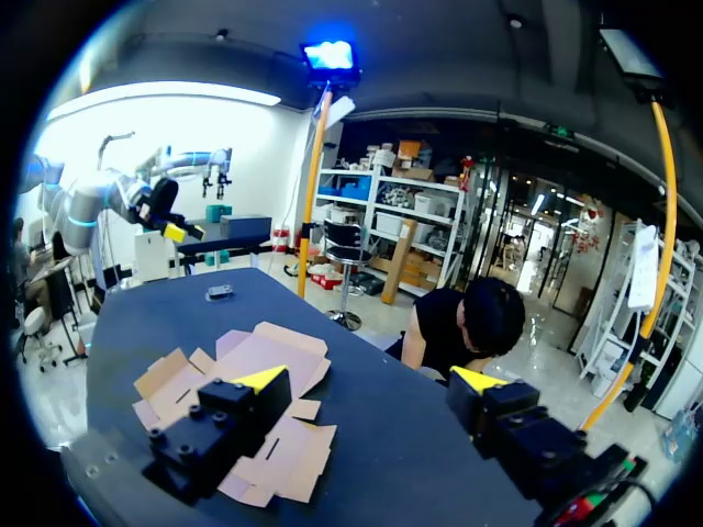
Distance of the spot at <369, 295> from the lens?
2.74 m or so.
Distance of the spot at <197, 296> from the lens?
0.58 m or so.
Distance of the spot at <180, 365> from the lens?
0.32 m or so.
